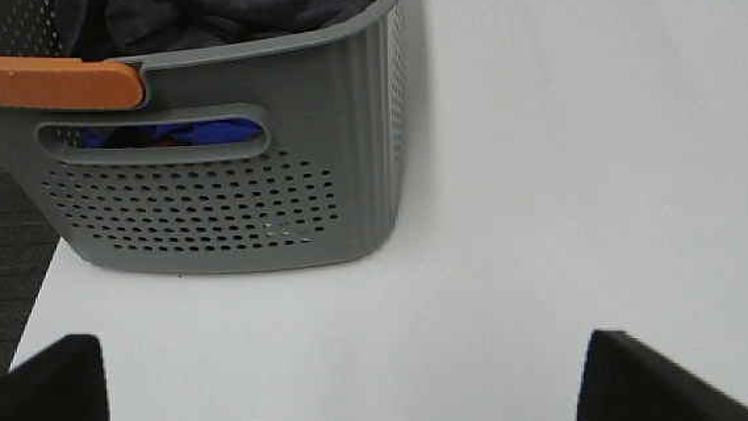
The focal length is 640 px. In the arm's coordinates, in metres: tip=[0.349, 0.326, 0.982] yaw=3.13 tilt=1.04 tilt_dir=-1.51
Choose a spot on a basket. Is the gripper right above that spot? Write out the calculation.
Basket: pixel (229, 198)
Spot straight below the gripper: below the image
Error right in the image ≈ -0.082 m
Error up in the image ≈ 0.185 m
Image right, in the arm's axes = (cos(yaw), sin(yaw)) = (cos(3.13), sin(3.13)) = (-1.000, 0.012)
Image up, in the arm's axes = (-sin(yaw), cos(yaw)) = (-0.012, -1.000)
Move = error right × image right + error up × image up = -0.082 × (-1.000, 0.012) + 0.185 × (-0.012, -1.000) = (0.080, -0.186) m
Target = tip + move = (0.349, 0.326) + (0.080, -0.186) = (0.429, 0.140) m
Distance to move = √(0.080² + (-0.186)²) = 0.202 m
Lined up (within 0.02 m)? 0.202 ≥ 0.02, so no
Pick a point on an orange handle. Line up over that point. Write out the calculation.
Orange handle: pixel (30, 80)
Spot straight below the gripper: below the image
Error right in the image ≈ -0.150 m
Error up in the image ≈ 0.179 m
Image right, in the arm's axes = (cos(yaw), sin(yaw)) = (cos(3.13), sin(3.13)) = (-1.000, 0.012)
Image up, in the arm's axes = (-sin(yaw), cos(yaw)) = (-0.012, -1.000)
Move = error right × image right + error up × image up = -0.150 × (-1.000, 0.012) + 0.179 × (-0.012, -1.000) = (0.148, -0.181) m
Target = tip + move = (0.349, 0.326) + (0.148, -0.181) = (0.497, 0.145) m
Distance to move = √(0.148² + (-0.181)²) = 0.234 m
Lined up before moving (within 0.02 m)? 0.234 ≥ 0.02, so no
